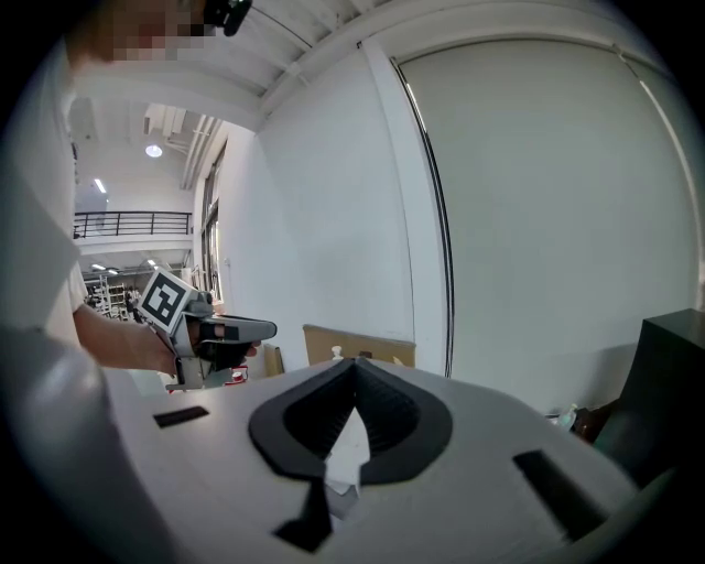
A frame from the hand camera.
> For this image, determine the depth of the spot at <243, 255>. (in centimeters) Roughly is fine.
135 cm
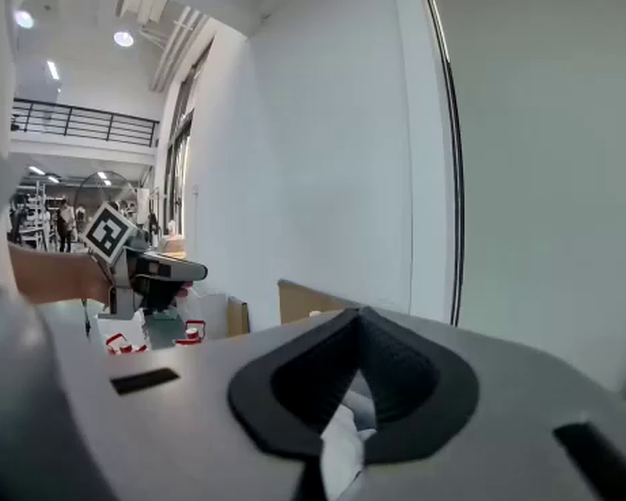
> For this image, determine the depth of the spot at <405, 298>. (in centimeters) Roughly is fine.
58 cm
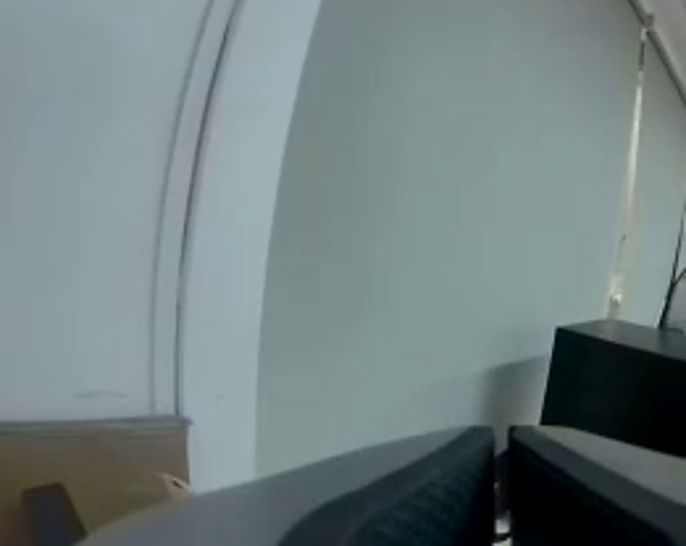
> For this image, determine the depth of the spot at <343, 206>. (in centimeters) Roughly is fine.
81 cm
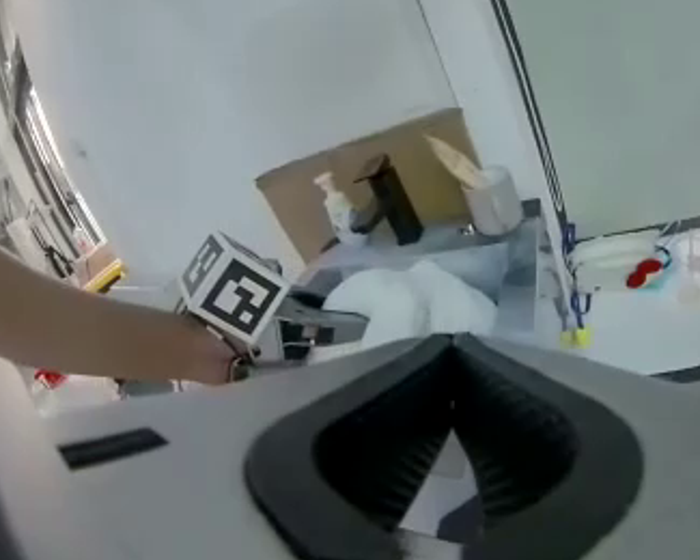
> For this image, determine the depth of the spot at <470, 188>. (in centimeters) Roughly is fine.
47 cm
